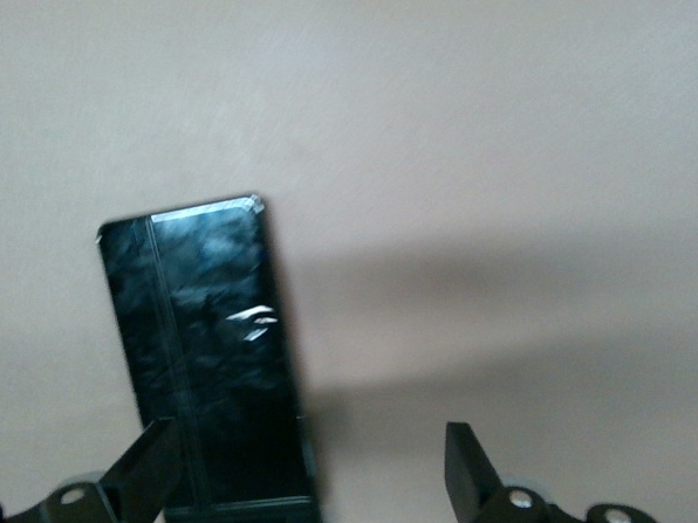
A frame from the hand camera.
Can you tell how far the point at x=478, y=367 is from the camera? Tell me briefly.
Maybe 0.202m.
What's the depth to the point at x=604, y=173? Tell me briefly.
I'd estimate 0.193m.
From this vantage point, how far off is the point at x=472, y=393? Tell me briefly.
The depth is 0.203m.
Tell me how far into the scene the point at x=333, y=63 sits, measured from the camera. Tell me briefly.
Looks like 0.191m.
Depth reading at the point at x=368, y=366? Tell me briefly.
It's 0.203m away.
